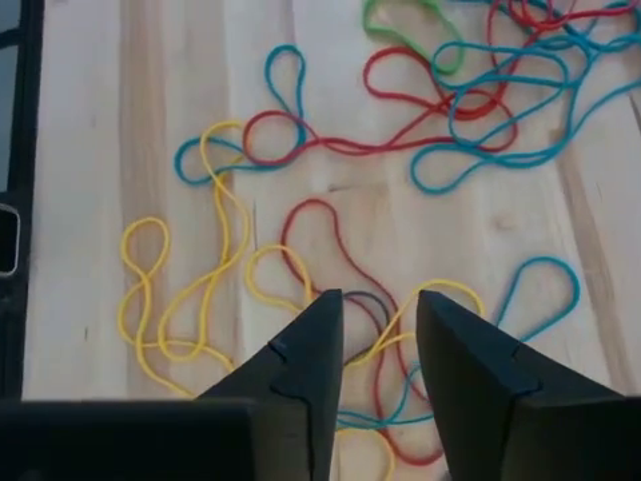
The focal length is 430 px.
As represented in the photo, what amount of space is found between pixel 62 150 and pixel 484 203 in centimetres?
26.9

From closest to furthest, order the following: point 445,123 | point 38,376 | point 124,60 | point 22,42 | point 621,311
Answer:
1. point 621,311
2. point 445,123
3. point 38,376
4. point 124,60
5. point 22,42

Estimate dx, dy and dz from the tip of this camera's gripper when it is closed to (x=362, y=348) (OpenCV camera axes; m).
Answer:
(0.005, 0.037, 0.113)

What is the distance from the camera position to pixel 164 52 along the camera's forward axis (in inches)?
11.56

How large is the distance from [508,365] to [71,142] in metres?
0.311

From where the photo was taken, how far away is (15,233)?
0.273 metres

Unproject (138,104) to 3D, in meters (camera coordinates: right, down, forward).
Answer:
(-0.118, -0.088, 0.289)

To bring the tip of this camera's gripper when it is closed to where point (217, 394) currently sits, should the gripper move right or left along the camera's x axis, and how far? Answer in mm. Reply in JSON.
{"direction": "left", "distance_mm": 31}

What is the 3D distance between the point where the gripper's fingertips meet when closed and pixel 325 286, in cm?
12.6

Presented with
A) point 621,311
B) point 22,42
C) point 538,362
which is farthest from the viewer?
point 22,42

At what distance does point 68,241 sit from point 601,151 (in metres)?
0.311

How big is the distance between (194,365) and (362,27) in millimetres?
219

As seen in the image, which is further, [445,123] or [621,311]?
[445,123]

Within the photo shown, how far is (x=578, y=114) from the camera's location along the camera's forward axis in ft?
0.720

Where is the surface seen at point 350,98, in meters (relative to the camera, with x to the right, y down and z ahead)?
(0.018, -0.083, 0.253)

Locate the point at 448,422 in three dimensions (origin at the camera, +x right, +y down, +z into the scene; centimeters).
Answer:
(2.6, 3.7, 8.7)

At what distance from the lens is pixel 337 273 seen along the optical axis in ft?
0.765

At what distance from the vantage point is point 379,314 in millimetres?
223

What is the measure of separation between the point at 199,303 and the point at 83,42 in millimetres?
211

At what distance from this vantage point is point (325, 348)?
75 mm

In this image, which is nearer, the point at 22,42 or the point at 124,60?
the point at 124,60

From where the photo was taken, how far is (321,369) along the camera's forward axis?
6.8cm

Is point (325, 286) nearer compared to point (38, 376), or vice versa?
point (325, 286)

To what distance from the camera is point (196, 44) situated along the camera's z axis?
28.9cm

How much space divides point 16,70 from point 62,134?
7.2cm

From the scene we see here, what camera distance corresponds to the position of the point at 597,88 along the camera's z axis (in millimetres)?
220

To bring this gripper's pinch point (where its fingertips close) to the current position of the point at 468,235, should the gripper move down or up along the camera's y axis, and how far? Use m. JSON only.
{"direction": "up", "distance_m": 0.020}
